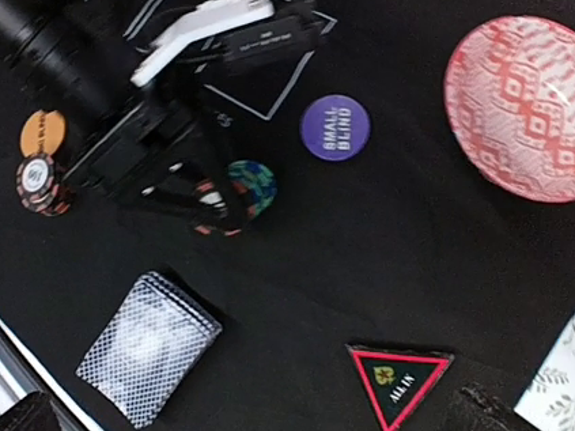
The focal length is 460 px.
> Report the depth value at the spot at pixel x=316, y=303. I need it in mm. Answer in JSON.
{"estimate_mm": 296}
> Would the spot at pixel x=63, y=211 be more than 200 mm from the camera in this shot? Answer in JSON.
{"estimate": true}
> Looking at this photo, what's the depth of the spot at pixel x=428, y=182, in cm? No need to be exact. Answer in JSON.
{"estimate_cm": 29}
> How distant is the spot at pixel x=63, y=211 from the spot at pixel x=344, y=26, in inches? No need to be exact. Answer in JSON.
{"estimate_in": 10}
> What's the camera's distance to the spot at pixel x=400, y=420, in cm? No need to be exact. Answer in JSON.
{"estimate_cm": 27}
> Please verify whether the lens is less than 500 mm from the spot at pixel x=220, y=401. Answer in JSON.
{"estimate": true}
